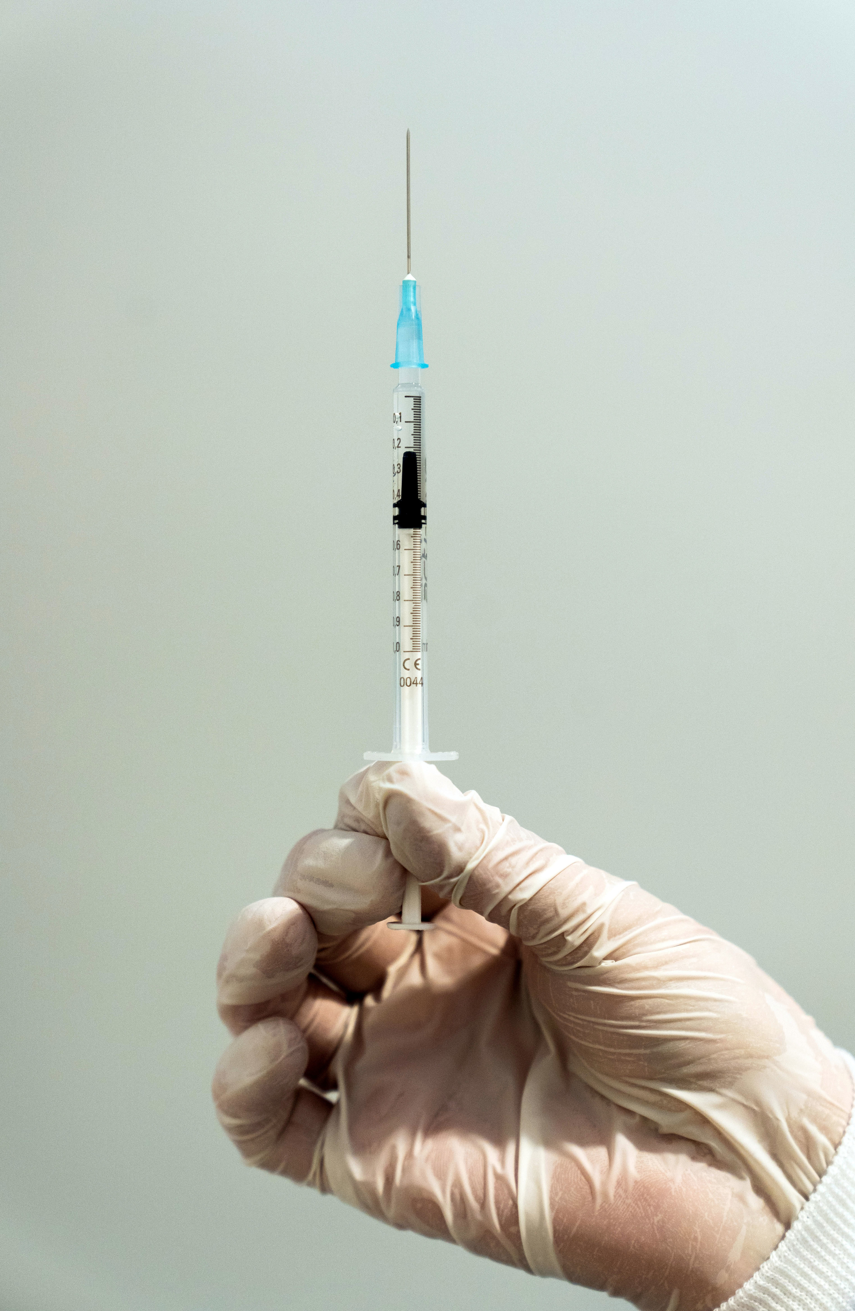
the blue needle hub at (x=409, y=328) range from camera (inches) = 9
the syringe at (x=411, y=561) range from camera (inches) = 9
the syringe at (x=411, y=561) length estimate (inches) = 5
